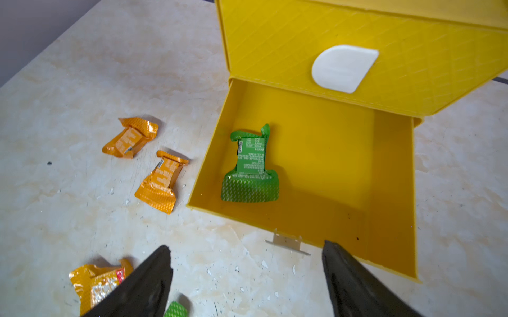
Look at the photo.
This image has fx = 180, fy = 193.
Q1. How far does the green packet at (251, 183) sit from the gripper fingertips? Roughly is fine.
A1. It's 105 millimeters.

Q2. Find the left/right offset of the bottom drawer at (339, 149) relative to the tips of the gripper. Roughly is fine.
A2. Roughly 113 millimeters right.

Q3. Please estimate how far the bottom drawer lies ahead of the gripper tips along its pointing axis. Roughly is fine.
A3. 139 millimeters or so.

